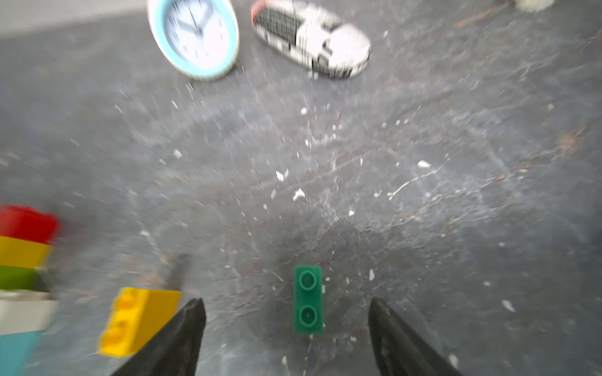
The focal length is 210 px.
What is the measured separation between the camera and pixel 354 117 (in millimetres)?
211

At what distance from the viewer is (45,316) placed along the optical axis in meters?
0.161

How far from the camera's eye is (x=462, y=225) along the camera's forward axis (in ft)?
0.522

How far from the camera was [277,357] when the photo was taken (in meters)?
0.137

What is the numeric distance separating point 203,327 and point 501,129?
27.0 centimetres

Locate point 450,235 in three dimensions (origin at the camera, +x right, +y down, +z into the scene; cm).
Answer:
(12.0, 3.3, 15.7)

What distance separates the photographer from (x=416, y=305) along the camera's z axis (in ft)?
0.464

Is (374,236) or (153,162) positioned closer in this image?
(374,236)

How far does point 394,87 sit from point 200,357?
0.277 meters

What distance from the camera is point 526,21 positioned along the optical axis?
0.244 metres

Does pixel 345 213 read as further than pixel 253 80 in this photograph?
No

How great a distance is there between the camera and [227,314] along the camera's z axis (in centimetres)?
15.0

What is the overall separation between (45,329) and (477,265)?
1.045ft

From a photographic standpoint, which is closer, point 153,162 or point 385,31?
point 153,162

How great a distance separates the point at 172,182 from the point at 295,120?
0.131 metres

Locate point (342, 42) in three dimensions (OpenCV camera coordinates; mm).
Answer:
(51, -131, 202)

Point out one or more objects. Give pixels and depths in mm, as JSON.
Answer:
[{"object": "small green brick", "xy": [308, 299], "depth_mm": 115}]

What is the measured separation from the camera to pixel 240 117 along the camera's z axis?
22.5 centimetres
